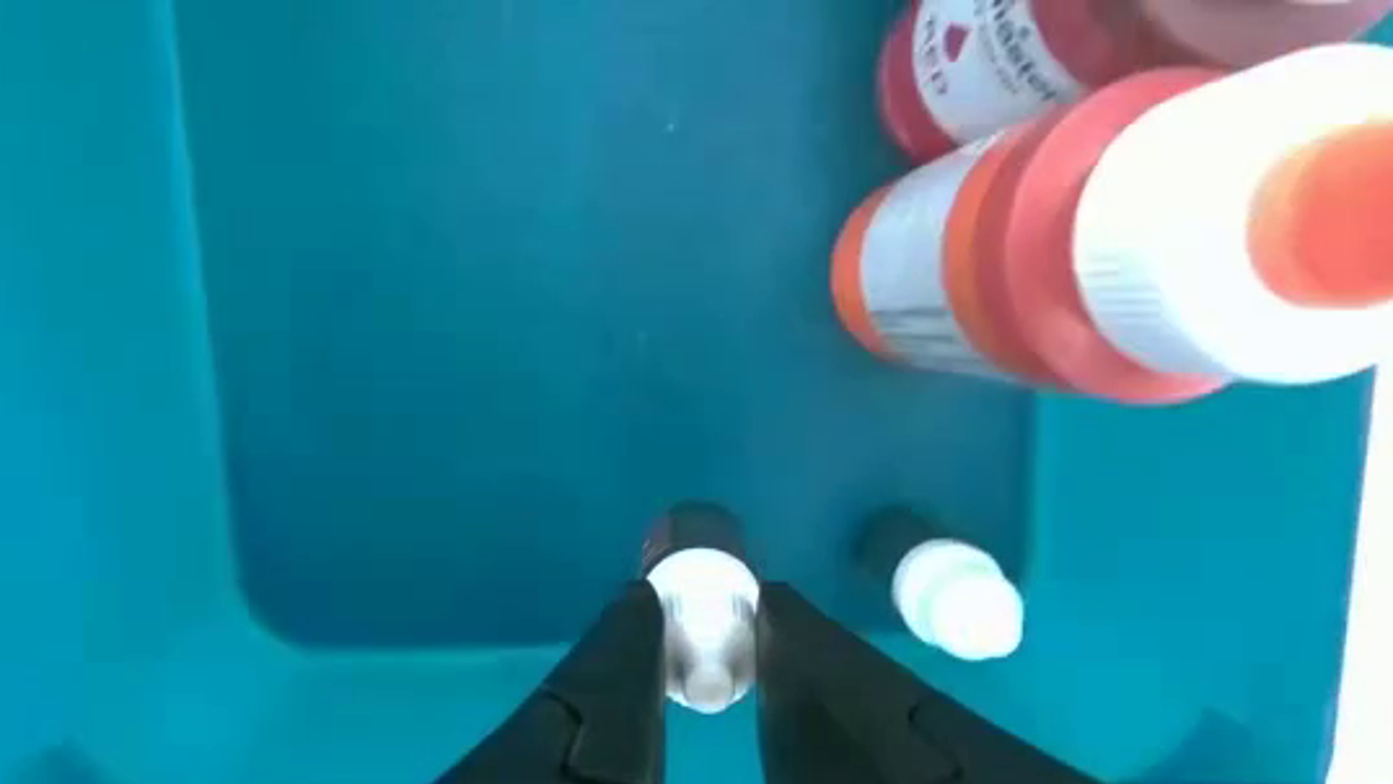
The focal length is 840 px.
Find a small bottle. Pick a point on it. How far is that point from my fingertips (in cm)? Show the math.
Where the fingertips would meet: pixel (705, 613), depth ~ 10.9 cm
Small bottle: pixel (959, 598), depth ~ 13.4 cm
Forward = object depth - fingertip depth = 13.4 - 10.9 = 2.5 cm
Right of the fingertips ~ 4.3 cm
Down from the fingertips ~ 0.2 cm
Total distance = sqrt(forward**2 + right**2 + down**2) = sqrt(2.5**2 + 4.3**2 + 0.2**2) = 5.0 cm
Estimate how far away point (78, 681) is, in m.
0.134
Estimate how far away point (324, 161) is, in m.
0.162
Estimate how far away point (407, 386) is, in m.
0.170
